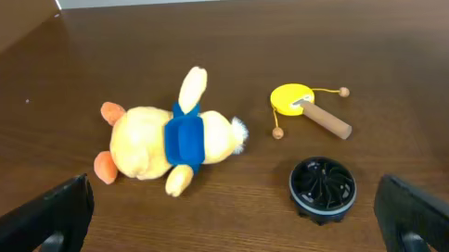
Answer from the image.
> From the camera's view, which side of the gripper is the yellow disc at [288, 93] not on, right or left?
Left.
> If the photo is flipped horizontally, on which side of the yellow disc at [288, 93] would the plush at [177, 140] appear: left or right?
Right.
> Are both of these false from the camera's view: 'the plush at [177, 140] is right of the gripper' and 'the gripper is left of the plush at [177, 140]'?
Yes.
